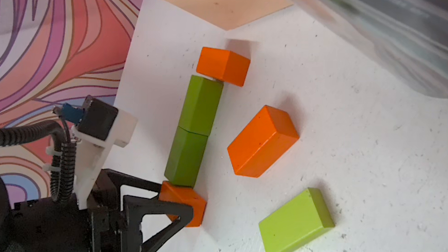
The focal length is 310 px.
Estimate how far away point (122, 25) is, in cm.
67.4
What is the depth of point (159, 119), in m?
0.48
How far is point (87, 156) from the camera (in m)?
0.28
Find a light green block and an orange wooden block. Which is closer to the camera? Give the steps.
Light green block: at (299, 222), depth ≈ 23.2 cm
Orange wooden block: at (184, 195), depth ≈ 34.3 cm
Compare the depths: 23.2 < 34.3
Closer to the camera: light green block
